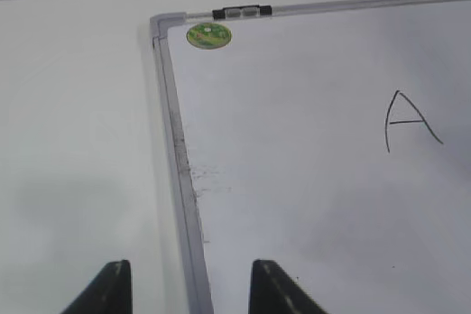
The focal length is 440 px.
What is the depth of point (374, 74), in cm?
48.9
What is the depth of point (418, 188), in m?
0.392
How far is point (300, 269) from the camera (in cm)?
34.5
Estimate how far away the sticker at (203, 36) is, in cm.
54.0
